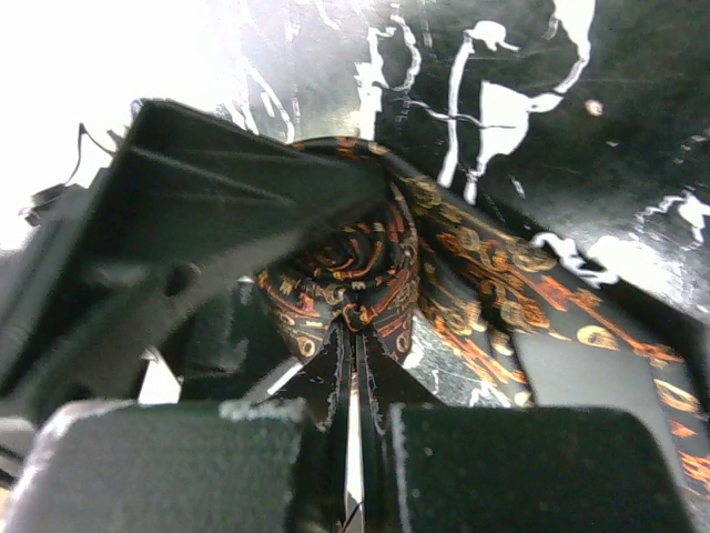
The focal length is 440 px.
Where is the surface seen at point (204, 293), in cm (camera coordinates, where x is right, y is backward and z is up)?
(-4.0, -11.3, -0.6)

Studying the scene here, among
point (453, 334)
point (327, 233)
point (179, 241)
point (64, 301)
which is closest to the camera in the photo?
point (64, 301)

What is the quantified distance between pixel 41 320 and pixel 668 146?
12.6cm

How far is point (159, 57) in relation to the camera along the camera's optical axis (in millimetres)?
272

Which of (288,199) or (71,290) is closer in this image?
(71,290)

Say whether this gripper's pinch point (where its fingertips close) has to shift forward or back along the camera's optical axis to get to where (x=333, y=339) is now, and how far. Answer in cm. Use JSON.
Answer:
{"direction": "back", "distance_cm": 2.7}

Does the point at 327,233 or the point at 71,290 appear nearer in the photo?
the point at 71,290

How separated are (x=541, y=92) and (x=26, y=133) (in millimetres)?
867

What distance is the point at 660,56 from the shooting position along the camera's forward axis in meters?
0.074

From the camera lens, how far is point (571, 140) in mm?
95

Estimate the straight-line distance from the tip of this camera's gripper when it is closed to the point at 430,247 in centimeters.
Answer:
3.9

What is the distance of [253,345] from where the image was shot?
18.0 centimetres

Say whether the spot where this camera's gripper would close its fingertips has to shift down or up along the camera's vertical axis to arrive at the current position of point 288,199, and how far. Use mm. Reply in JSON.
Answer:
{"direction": "up", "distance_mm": 41}

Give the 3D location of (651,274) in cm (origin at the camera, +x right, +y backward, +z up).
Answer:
(6.7, -9.9, -0.1)

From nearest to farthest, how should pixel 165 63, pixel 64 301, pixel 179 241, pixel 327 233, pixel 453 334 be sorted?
pixel 64 301
pixel 179 241
pixel 327 233
pixel 453 334
pixel 165 63

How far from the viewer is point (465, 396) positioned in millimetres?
211

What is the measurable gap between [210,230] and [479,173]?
0.252 feet

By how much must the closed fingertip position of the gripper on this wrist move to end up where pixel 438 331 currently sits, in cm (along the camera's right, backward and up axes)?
(3.4, -2.7, -0.5)

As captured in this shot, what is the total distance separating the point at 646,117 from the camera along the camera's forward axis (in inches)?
3.20

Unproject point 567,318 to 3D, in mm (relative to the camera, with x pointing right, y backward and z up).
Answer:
(59, -122, -13)

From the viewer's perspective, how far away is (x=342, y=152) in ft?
0.493

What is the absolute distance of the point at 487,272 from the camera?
5.45 inches

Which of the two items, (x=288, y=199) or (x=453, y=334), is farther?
(x=453, y=334)

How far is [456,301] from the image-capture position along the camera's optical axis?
157mm

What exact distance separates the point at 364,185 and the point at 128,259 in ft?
0.237

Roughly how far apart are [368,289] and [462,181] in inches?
1.73

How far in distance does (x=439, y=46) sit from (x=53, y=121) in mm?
835
